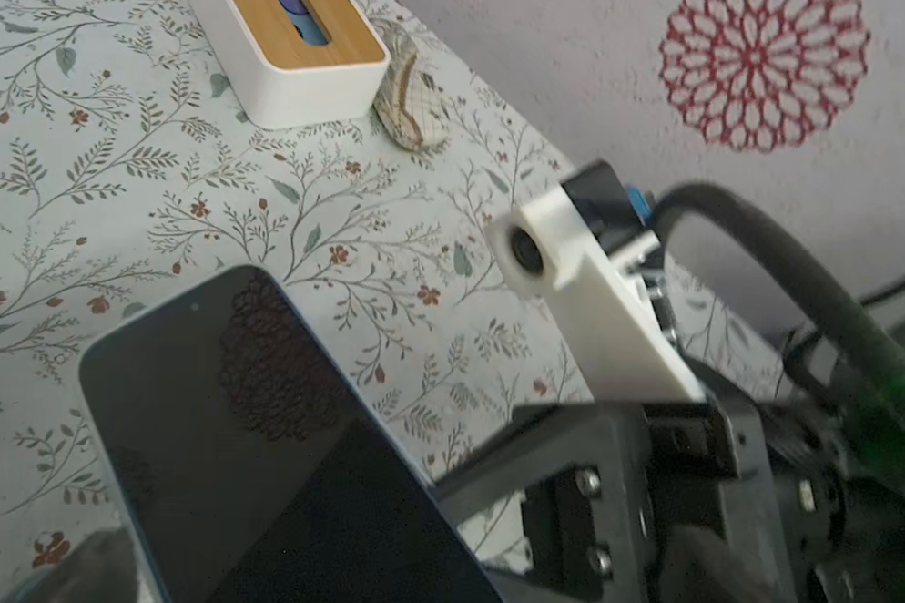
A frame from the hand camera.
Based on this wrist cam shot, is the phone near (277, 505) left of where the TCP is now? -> Yes.
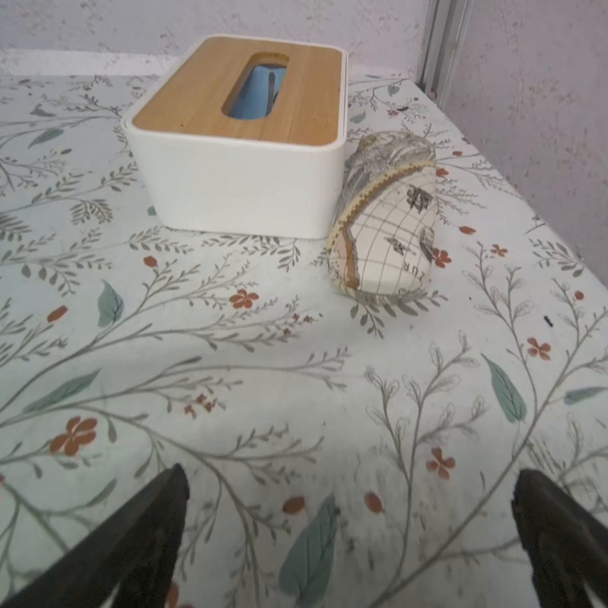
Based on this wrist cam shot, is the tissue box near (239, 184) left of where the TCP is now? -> Yes.
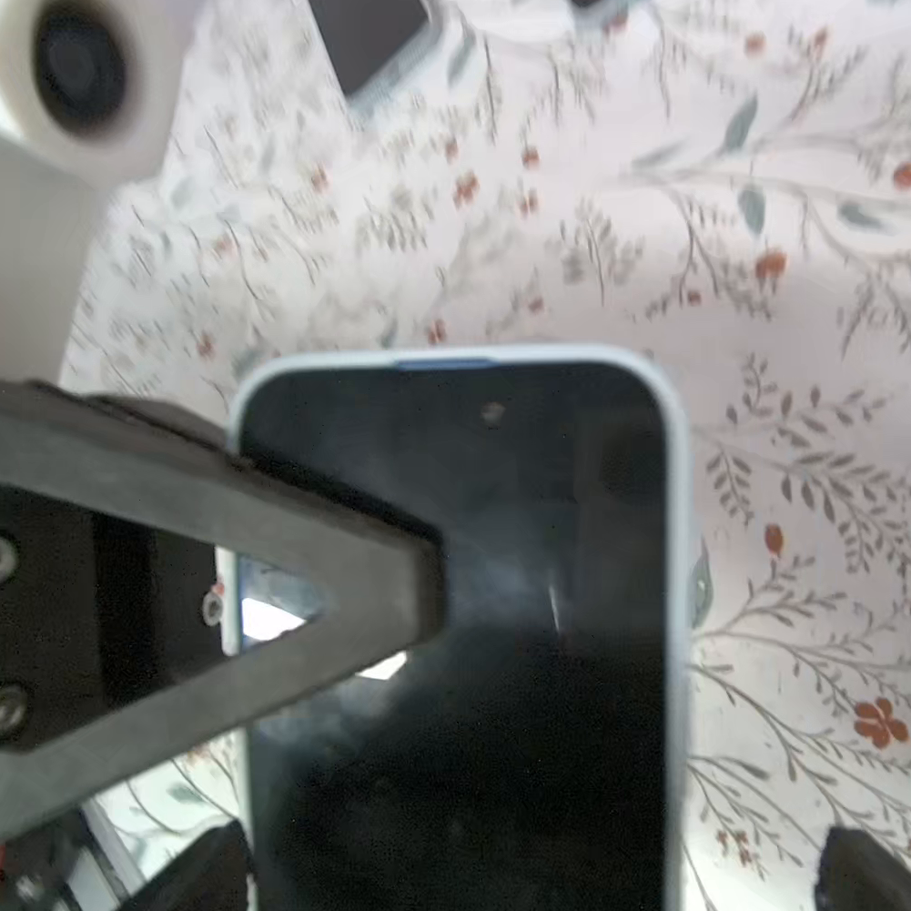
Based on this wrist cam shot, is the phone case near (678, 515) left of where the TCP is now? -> No.
